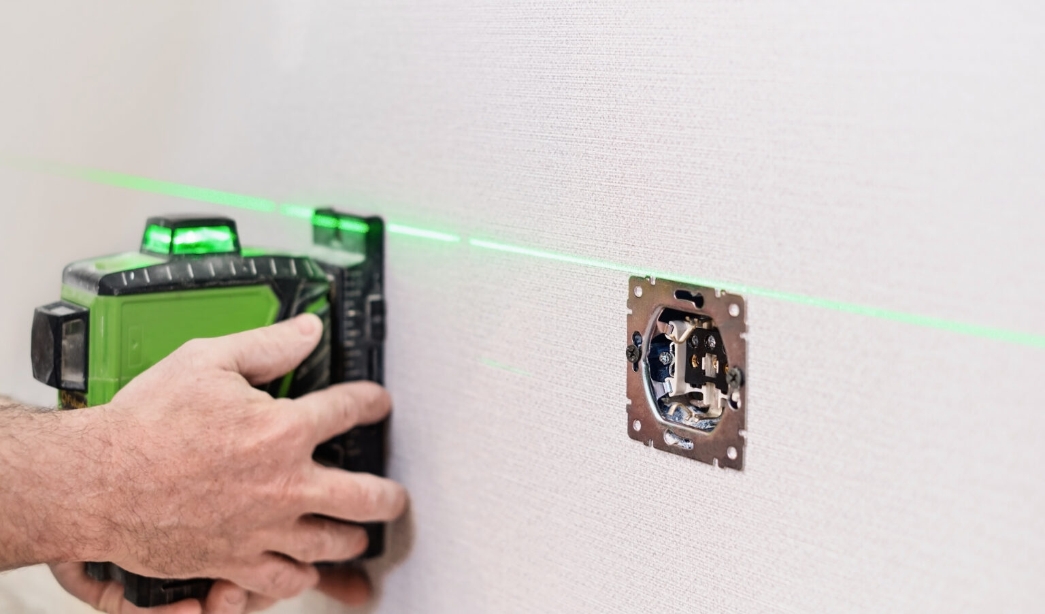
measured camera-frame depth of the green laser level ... 64.9 cm
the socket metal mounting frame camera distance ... 56.1 cm
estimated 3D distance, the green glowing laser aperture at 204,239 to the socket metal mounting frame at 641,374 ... 22.0 cm
